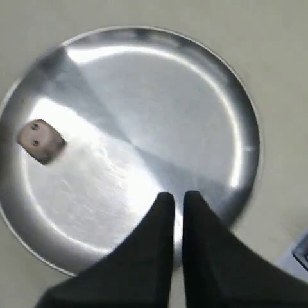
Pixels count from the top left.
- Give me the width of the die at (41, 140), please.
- I'd say 1.6 inches.
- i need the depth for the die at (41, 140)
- Roughly 11.3 inches from the viewpoint.
